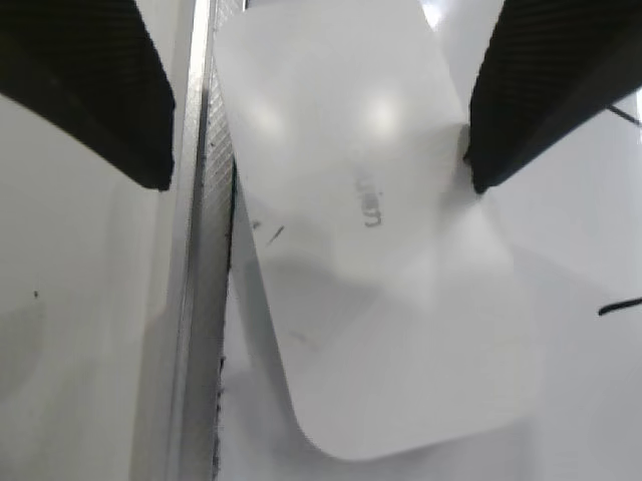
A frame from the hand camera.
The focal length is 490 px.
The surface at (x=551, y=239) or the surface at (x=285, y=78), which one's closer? surface at (x=285, y=78)
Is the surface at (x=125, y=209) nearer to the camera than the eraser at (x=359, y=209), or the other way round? eraser at (x=359, y=209)
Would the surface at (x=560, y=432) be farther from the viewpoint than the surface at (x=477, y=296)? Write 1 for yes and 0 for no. 1
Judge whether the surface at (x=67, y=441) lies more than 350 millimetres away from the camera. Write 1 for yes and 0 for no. 0
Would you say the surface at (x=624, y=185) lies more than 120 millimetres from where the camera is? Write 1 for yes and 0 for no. 1
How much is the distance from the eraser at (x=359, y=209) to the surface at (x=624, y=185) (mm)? 104
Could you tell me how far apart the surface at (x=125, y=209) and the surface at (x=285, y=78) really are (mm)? 79
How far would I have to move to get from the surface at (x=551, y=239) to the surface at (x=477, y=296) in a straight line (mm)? 59
